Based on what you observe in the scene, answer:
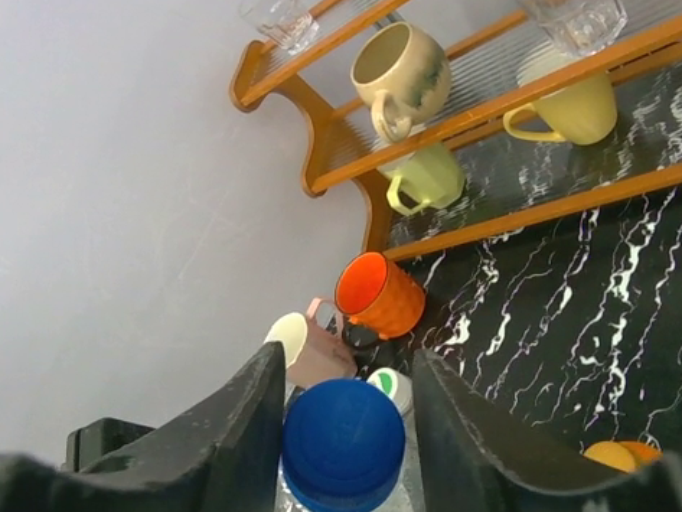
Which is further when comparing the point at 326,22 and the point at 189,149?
the point at 189,149

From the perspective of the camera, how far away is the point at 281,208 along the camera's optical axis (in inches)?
33.24

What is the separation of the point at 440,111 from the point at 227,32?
31.5 cm

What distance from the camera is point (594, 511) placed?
41 millimetres

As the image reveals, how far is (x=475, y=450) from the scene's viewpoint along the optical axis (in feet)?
0.258

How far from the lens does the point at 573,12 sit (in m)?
0.506

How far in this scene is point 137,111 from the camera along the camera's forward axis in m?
0.711

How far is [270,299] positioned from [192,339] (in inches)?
5.11

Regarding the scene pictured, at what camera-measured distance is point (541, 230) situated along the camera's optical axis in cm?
66.0

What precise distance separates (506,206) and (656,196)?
0.180 meters

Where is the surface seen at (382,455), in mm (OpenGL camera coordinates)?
(10, -46, -129)

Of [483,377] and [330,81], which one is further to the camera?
[330,81]

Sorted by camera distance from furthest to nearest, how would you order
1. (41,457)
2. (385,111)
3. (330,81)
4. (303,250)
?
(303,250)
(330,81)
(41,457)
(385,111)

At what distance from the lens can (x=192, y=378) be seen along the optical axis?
0.806m

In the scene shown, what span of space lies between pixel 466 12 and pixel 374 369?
0.493 meters

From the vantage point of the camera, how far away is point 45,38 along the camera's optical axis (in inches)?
25.43

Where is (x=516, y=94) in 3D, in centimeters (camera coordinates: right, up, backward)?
(17.6, 16.1, -56.8)

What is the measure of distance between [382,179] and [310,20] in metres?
0.271

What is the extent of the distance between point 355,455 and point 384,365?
61.0cm

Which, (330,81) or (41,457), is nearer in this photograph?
(41,457)

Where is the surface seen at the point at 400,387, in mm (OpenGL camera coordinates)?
(42, -93, -393)

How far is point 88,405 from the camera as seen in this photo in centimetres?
73.0

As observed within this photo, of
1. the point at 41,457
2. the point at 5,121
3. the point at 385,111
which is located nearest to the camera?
the point at 385,111
